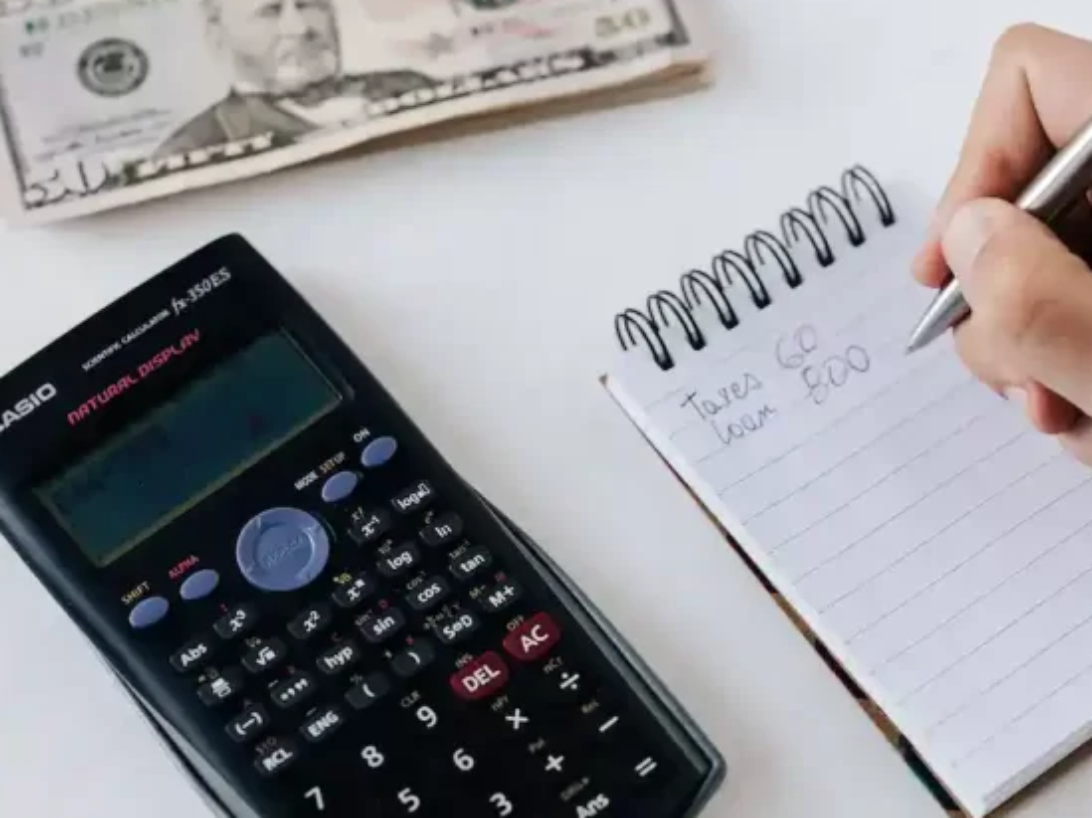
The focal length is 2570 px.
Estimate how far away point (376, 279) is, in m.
0.544
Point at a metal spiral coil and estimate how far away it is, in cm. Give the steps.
Pixel: (750, 265)
Edges: (625, 349), (882, 188)
Apparent size = √((882 - 625)² + (349 - 188)²) = 303 px
True size ≈ 6.3 cm
Distance = focal length × true size / apparent size = 2570 × 6.3 / 303 = 53.4 cm
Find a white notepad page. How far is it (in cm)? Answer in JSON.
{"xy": [933, 524], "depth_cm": 49.6}
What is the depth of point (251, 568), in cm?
49.0
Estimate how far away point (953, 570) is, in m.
0.491
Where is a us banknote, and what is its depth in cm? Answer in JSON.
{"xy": [313, 24], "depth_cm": 58.0}
